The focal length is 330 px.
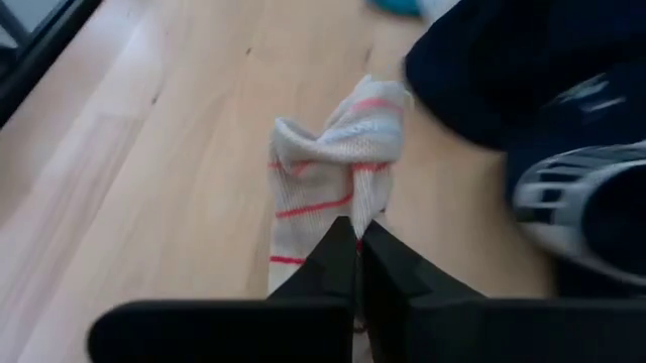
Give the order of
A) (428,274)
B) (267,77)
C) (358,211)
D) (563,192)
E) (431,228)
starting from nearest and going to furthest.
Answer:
1. (428,274)
2. (358,211)
3. (563,192)
4. (431,228)
5. (267,77)

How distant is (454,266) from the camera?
17.1 centimetres

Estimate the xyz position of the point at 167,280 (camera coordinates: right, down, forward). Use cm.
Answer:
(-8.1, 5.3, 17.1)

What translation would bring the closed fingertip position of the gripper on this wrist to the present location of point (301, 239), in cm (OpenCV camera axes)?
(-1.8, 0.2, 0.8)

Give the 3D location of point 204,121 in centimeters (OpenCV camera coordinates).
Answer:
(-7.9, -4.0, 22.0)

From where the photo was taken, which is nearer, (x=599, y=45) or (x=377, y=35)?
(x=599, y=45)

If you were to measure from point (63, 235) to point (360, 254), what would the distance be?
18.4 centimetres

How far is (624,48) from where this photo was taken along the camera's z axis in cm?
16.9

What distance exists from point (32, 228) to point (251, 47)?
18.5 cm

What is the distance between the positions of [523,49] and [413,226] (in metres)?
0.12

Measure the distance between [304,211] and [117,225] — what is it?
13.1cm

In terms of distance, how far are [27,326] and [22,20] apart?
9.90 inches

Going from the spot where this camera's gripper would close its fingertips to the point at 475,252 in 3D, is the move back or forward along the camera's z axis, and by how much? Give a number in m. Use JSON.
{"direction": "forward", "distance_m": 0.066}

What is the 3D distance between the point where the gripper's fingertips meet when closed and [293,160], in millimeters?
34

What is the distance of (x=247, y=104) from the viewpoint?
0.744 feet

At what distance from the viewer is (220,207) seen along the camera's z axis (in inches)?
7.50

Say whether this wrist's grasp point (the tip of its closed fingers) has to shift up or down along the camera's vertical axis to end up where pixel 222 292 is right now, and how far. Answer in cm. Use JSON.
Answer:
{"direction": "down", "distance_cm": 3.9}

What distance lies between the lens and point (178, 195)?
0.638 feet

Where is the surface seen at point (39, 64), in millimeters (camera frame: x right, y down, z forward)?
(-216, -90, 248)

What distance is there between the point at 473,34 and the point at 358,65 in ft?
0.27

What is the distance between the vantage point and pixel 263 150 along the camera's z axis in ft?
0.69

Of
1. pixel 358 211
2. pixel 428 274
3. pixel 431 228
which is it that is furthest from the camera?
pixel 431 228

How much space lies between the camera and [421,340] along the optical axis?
5.4cm

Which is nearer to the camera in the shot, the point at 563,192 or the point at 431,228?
the point at 563,192

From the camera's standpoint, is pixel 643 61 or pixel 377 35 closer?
pixel 643 61

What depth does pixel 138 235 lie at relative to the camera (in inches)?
7.21

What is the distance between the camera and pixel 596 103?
17.3cm
